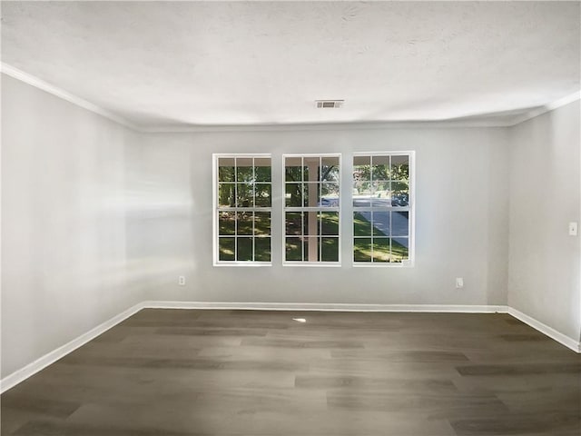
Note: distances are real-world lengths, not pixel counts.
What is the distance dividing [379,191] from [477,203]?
1.23 meters

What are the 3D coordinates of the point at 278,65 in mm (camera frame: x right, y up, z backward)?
(-91, 1124, -2354)

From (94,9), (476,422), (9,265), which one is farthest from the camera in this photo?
(9,265)

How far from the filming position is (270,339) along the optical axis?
3.38 meters

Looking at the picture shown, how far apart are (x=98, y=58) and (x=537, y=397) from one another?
4017mm

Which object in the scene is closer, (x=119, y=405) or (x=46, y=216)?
(x=119, y=405)

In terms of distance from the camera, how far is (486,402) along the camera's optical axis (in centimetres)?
228

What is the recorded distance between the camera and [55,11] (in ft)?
5.64

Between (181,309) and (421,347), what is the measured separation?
3049mm

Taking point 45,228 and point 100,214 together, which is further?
point 100,214

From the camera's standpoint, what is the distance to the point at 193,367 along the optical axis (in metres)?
2.80

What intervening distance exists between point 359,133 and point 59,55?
10.6ft

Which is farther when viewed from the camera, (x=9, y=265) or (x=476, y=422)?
(x=9, y=265)

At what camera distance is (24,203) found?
2.59 m

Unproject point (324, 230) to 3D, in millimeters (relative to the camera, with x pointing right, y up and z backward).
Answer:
(493, -178, -4613)

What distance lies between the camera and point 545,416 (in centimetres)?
213

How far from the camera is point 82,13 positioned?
68.0 inches

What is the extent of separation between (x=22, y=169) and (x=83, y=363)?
5.74 feet

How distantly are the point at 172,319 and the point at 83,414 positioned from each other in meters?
1.83

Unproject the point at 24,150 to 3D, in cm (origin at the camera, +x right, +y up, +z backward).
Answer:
(-217, 55, -259)

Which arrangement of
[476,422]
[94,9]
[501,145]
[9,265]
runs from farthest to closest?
[501,145], [9,265], [476,422], [94,9]

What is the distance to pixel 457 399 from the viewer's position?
2322 mm

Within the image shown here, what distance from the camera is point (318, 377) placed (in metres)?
2.62
